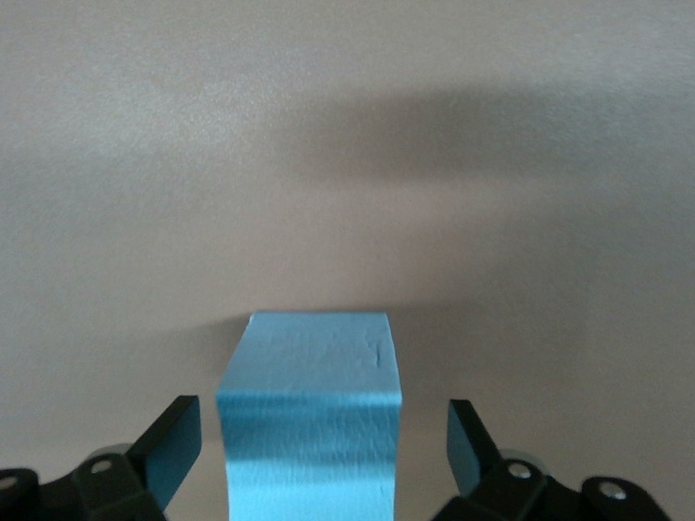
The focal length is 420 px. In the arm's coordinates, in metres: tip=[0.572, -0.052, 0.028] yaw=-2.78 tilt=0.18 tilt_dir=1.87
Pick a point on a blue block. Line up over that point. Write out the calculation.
Blue block: pixel (310, 401)
Going straight down, the gripper lands at: (324, 424)
Gap right in the picture ~ -0.001 m
Gap up in the picture ~ 0.032 m
Picture right, in the arm's axes = (cos(yaw), sin(yaw)) = (cos(-2.78), sin(-2.78)) = (-0.935, -0.354)
Picture up, in the arm's axes = (-sin(yaw), cos(yaw)) = (0.354, -0.935)
Move = gap right * picture right + gap up * picture up = -0.001 * (-0.935, -0.354) + 0.032 * (0.354, -0.935) = (0.012, -0.030) m
Target = tip + move = (0.572, -0.052) + (0.012, -0.030) = (0.584, -0.082) m
Length of the move = sqrt(0.012**2 + (-0.030)**2) = 0.032 m
Lined up before moving (within 0.02 m)? 0.032 >= 0.02, so no
